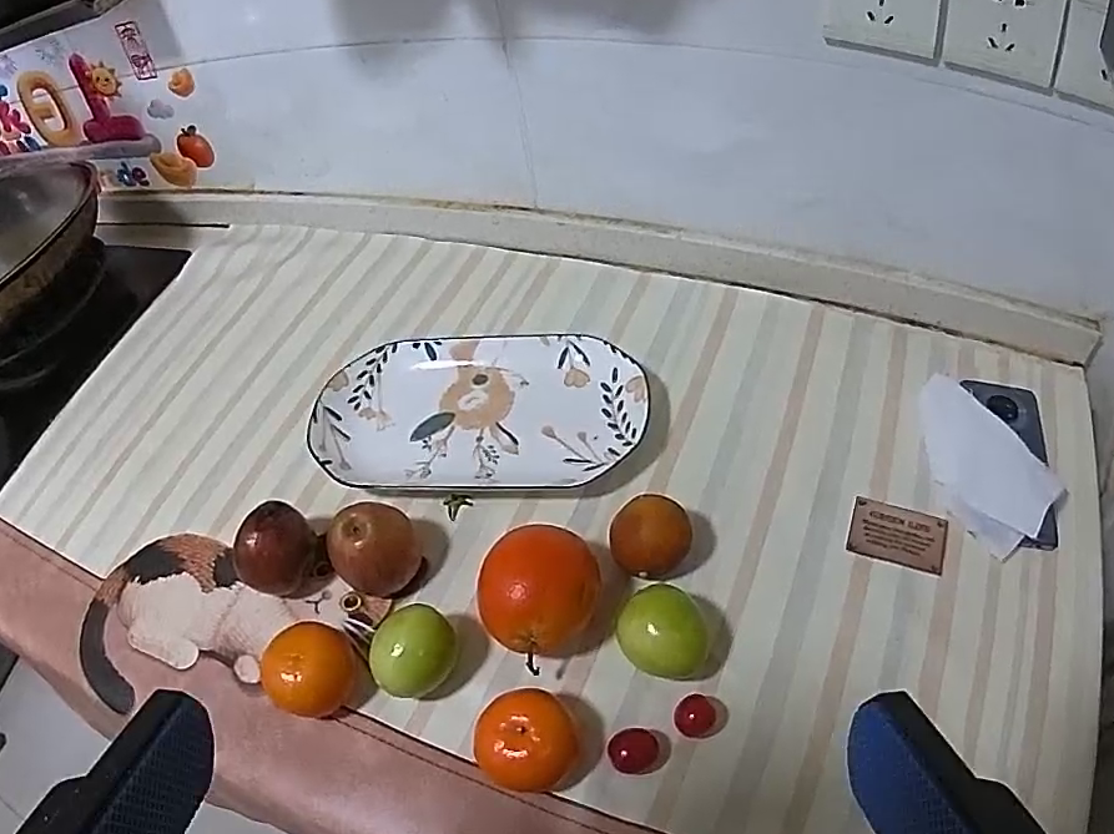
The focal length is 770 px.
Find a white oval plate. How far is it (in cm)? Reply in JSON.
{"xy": [488, 410], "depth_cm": 62.1}
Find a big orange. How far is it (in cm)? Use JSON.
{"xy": [523, 736], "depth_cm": 42.0}
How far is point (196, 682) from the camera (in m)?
0.516
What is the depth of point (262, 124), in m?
0.749
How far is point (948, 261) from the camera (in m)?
0.571
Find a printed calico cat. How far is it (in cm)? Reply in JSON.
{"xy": [176, 601], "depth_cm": 56.1}
